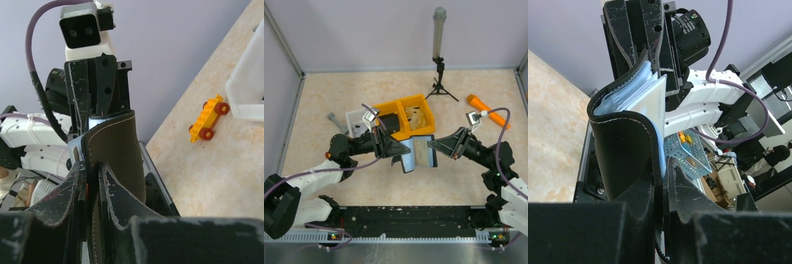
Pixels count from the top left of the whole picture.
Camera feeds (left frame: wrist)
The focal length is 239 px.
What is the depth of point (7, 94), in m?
0.788
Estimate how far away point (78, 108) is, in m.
0.245
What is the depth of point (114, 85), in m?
0.256
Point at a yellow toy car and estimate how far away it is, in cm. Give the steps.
Position in the image: (207, 116)
Endpoints: (195, 142), (222, 97)
Size in the image = sqrt((222 - 195)^2 + (142 - 97)^2) = 52 px
Real size ≈ 11.4 cm
Distance from the camera = focal length * real size / size in the image = 239 * 11.4 / 52 = 52.4 cm
